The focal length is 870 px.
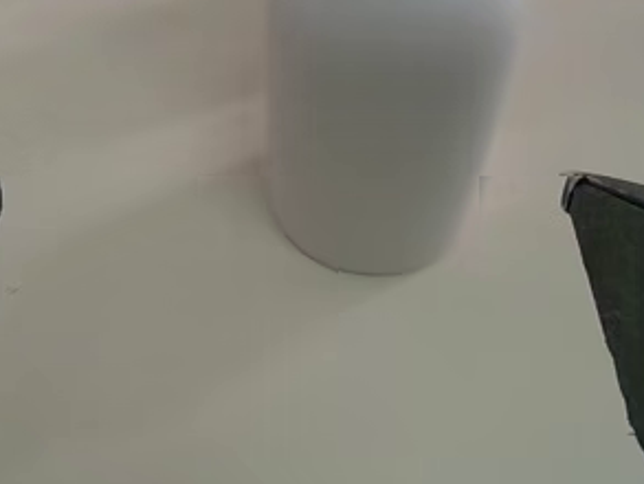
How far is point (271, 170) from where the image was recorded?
307 mm

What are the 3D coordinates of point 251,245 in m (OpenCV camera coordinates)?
(-0.026, 0.001, 0.317)

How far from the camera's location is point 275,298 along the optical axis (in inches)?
12.01

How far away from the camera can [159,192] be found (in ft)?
1.077

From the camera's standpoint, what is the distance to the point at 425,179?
0.275 m

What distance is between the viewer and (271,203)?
32.4cm

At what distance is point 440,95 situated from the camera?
0.250m

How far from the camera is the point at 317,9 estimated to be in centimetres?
24.0

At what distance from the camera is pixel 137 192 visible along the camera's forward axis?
1.075 ft

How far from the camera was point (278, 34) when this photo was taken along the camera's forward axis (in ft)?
0.849

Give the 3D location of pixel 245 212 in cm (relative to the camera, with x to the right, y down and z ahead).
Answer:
(-2.9, -1.1, 32.6)
